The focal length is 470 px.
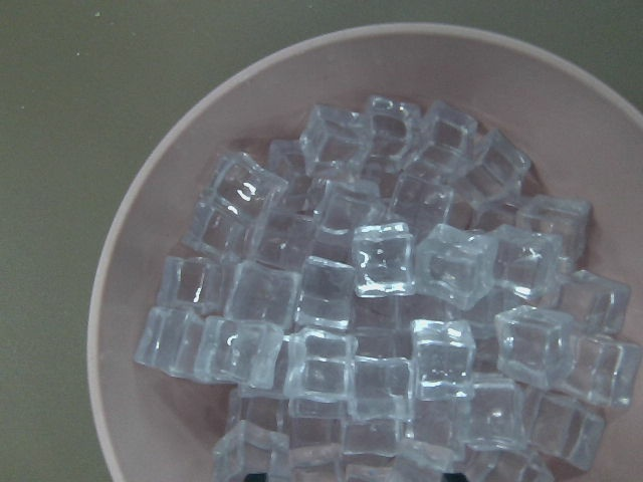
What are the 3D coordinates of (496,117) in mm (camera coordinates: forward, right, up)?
(174, 65, 47)

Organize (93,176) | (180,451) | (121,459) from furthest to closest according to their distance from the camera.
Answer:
(93,176) → (180,451) → (121,459)

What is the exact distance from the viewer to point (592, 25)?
245 mm

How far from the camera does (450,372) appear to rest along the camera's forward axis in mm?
178

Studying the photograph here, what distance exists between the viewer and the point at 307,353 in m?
0.177

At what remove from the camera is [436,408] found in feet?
0.583

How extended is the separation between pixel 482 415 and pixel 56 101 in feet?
0.881

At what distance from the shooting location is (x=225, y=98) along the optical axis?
0.155 meters

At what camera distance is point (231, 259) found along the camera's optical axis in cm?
17.9

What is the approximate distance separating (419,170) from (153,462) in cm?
14.2

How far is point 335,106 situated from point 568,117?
8.2 cm

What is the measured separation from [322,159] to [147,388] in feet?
0.347

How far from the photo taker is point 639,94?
240 millimetres

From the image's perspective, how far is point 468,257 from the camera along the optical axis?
17.9 centimetres

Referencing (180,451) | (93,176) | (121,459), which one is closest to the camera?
(121,459)

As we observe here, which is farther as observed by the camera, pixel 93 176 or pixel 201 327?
pixel 93 176

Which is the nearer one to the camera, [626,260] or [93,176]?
[626,260]

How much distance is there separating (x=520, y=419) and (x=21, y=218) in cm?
26.7

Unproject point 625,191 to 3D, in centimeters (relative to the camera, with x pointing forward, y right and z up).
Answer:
(16.3, 10.6, 1.8)

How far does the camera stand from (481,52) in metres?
0.151

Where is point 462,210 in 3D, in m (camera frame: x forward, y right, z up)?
(0.184, 0.055, 0.013)

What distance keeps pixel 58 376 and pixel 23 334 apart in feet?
0.098
